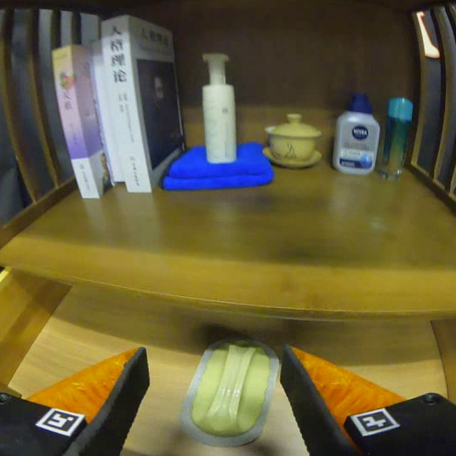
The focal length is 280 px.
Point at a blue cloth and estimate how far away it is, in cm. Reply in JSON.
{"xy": [193, 173], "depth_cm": 33.7}
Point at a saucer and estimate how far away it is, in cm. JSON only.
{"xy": [314, 158], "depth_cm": 37.9}
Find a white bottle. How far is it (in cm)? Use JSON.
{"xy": [356, 124], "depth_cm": 31.4}
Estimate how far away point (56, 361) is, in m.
0.250
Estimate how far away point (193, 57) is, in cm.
35.9
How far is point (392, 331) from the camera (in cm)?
26.8
